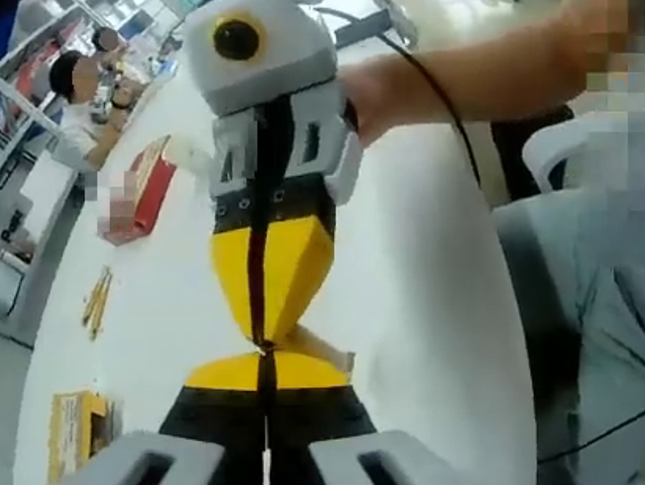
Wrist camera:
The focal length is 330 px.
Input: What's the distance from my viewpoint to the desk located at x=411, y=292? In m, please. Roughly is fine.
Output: Close to 0.27 m.
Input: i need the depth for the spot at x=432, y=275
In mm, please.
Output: Close to 270 mm.
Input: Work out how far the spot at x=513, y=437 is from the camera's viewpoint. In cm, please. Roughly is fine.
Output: 18 cm or so.
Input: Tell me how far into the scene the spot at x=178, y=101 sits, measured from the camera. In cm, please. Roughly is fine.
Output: 92 cm from the camera.
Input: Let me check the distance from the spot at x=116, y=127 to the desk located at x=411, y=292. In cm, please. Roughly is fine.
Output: ~147 cm
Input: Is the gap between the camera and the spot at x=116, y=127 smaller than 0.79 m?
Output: no
